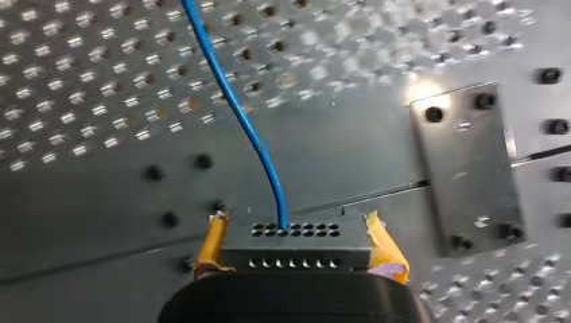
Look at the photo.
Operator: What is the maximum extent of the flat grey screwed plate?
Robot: about 0.100 m
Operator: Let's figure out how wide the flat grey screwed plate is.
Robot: about 0.050 m
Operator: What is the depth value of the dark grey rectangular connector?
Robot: about 0.114 m
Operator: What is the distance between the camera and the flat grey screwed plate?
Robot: about 0.242 m
